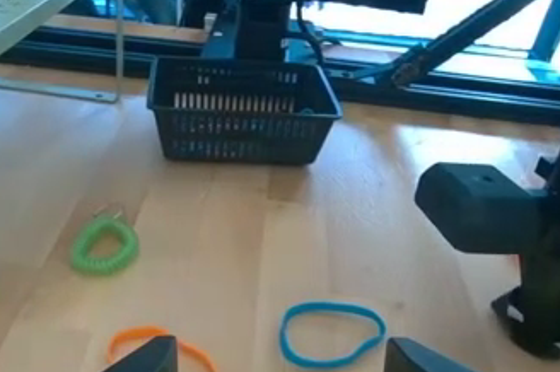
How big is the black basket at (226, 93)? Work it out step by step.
Physical size ≈ 15.2 cm
Edge pixels: (148, 108), (341, 115)
Size in pixels = √((341 - 148)² + (115 - 108)²) = 193 px
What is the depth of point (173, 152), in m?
0.46
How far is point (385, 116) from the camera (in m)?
0.57
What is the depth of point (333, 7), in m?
0.85
